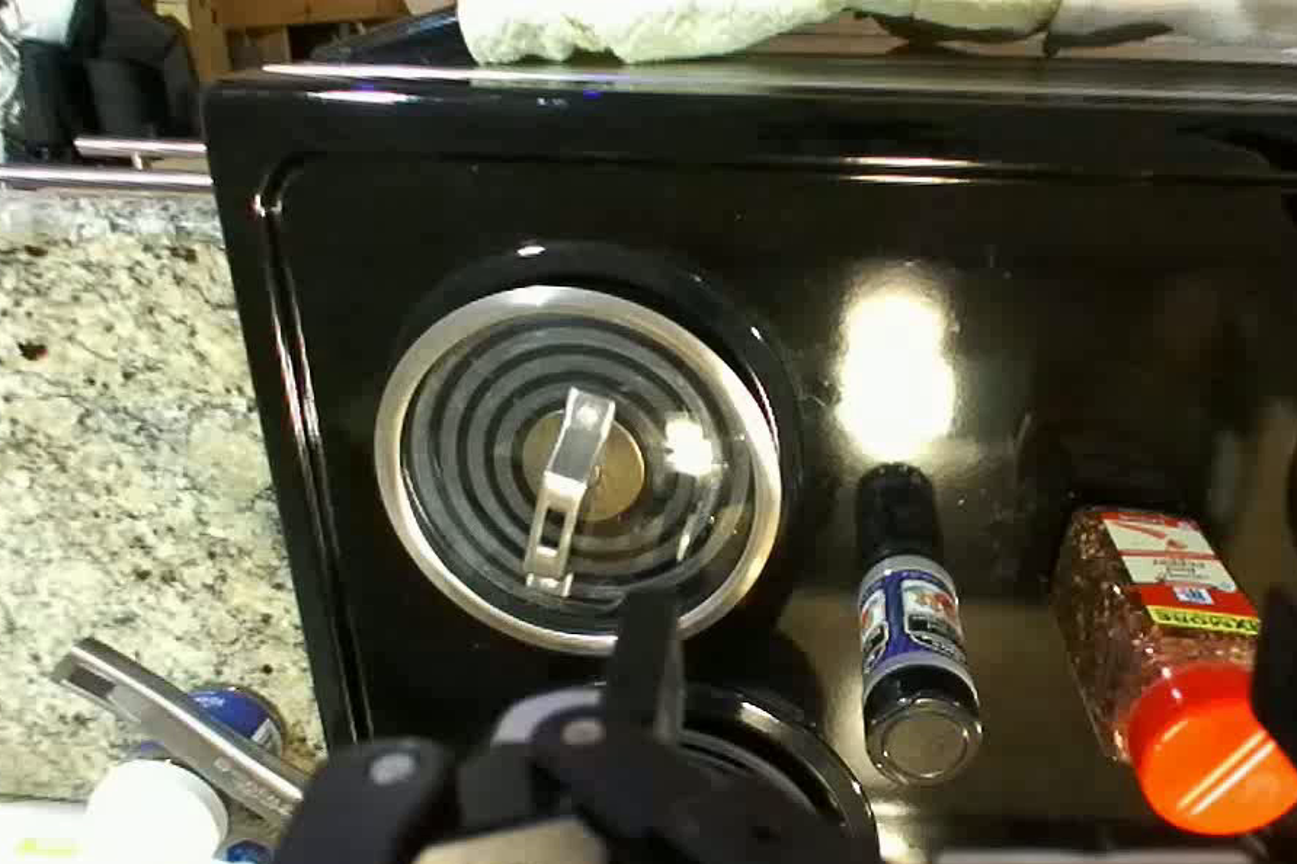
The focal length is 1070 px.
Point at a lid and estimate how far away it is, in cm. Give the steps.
Location: (1217, 776)
Opposite edges: (1166, 674), (1247, 830)
Apparent size = √((1247 − 1166)² + (830 − 674)²) = 176 px
True size ≈ 6.0 cm
Distance = focal length × true size / apparent size = 1070 × 6.0 / 176 = 36.5 cm
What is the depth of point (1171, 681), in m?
0.354
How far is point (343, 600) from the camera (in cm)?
51.0
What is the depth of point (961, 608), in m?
0.497
